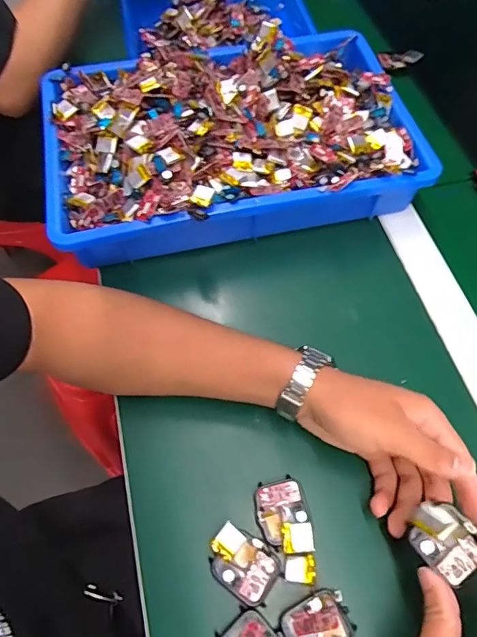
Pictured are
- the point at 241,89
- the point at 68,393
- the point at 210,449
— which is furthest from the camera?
the point at 68,393

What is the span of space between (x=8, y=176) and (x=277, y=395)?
65.4 centimetres

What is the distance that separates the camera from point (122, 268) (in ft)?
1.53

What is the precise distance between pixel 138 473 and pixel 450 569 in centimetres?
24.1

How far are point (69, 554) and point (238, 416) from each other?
0.21m

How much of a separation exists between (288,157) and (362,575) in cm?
36.2

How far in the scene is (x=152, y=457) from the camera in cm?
39.2

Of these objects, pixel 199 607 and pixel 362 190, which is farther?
pixel 362 190

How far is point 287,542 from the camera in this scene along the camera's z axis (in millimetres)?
331

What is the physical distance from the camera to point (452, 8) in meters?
1.22

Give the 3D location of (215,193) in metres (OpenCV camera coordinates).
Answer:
(-0.021, -0.113, 0.418)

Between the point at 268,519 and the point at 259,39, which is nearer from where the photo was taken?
the point at 268,519

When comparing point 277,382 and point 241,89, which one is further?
point 241,89

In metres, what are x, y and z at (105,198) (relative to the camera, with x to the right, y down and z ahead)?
(-0.125, -0.112, 0.435)

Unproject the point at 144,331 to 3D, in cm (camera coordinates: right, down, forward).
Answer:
(-7.3, 1.0, 35.7)

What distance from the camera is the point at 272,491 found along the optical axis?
1.158 ft

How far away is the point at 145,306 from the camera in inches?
14.51

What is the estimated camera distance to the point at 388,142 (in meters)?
0.46

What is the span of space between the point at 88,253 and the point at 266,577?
1.000 ft

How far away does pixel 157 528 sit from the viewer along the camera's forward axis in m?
0.38

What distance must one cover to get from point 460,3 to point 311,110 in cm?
108.3

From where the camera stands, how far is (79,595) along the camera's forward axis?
15.41 inches

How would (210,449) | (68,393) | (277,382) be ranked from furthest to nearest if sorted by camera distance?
(68,393)
(210,449)
(277,382)
